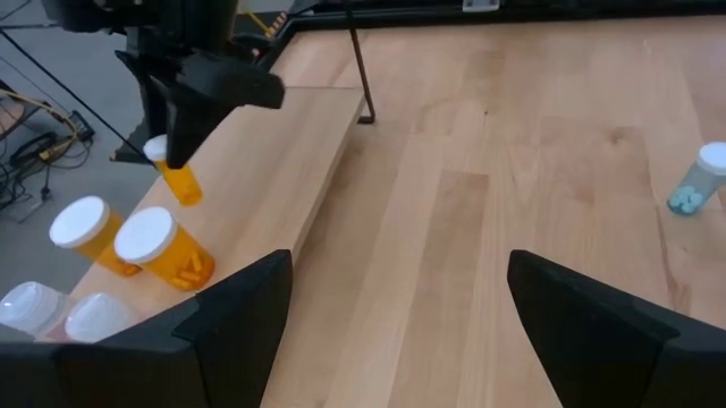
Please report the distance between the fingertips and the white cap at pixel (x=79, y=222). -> 292 mm
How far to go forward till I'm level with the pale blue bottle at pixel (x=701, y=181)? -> 172 mm
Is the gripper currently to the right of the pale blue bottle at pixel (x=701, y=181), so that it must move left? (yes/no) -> no
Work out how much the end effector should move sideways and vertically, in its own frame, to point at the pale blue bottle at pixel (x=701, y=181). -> right 245 mm / down 21 mm
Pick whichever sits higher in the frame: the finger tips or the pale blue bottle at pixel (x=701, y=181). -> the pale blue bottle at pixel (x=701, y=181)
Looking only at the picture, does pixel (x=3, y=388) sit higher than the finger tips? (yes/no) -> no
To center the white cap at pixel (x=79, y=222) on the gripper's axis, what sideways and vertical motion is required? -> left 235 mm / down 53 mm
